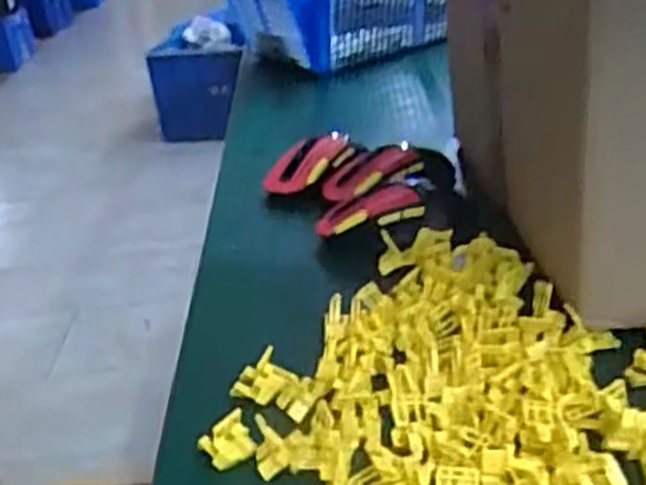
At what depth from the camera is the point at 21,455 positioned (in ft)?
5.800

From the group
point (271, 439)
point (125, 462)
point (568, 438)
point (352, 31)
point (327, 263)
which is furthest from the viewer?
point (125, 462)

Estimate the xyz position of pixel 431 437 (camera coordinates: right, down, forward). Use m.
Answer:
(0.051, 0.092, 0.391)

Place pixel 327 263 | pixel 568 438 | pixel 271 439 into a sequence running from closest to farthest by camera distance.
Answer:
1. pixel 568 438
2. pixel 271 439
3. pixel 327 263

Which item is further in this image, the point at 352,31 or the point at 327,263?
the point at 352,31

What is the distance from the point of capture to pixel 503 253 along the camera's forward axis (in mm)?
537

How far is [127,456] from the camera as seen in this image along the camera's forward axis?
170.8 cm

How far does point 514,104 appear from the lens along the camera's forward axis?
583mm

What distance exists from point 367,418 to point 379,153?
309mm

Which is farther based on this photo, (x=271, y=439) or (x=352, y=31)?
(x=352, y=31)

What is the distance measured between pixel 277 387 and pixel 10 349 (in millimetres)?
1666

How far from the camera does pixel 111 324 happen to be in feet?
6.341

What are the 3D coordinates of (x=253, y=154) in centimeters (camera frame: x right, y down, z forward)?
(-6.7, -8.4, 79.2)

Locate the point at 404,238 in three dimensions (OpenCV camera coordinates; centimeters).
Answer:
(6.1, -0.3, 61.7)

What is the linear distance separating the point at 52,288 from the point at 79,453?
48.8 cm

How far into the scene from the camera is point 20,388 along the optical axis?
186.2 cm

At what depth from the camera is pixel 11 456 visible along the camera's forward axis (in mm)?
1780

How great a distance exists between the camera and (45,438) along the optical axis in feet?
5.815

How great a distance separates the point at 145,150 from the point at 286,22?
1887 millimetres

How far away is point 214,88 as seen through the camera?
2.873m

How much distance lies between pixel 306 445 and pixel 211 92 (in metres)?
2.578

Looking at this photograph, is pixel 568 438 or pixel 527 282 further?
pixel 527 282

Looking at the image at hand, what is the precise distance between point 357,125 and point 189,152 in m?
1.941
